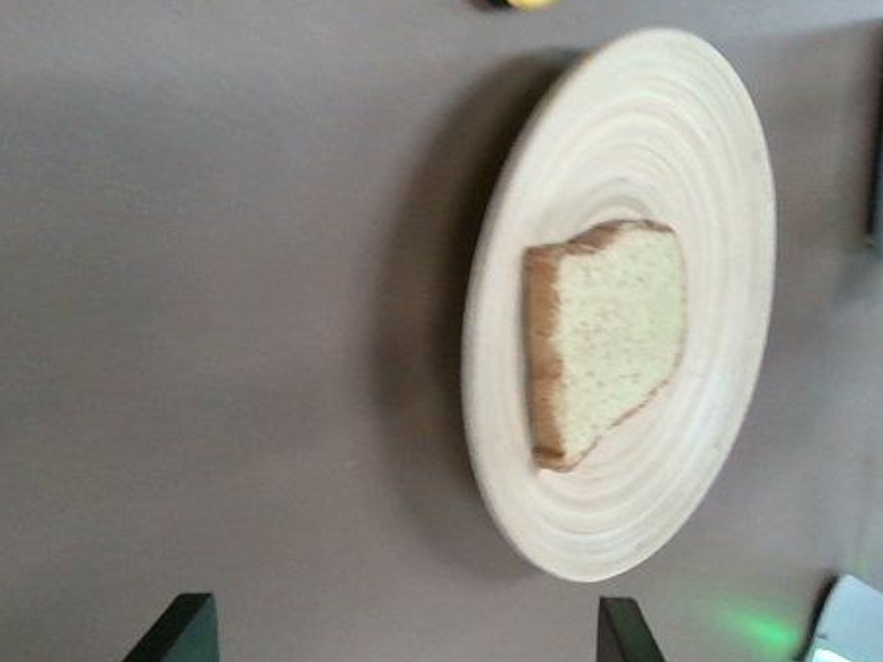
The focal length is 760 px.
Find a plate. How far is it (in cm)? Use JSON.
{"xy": [649, 131], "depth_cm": 41.6}
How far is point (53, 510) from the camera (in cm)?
24.8
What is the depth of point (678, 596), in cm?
61.8
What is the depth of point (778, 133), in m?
0.595
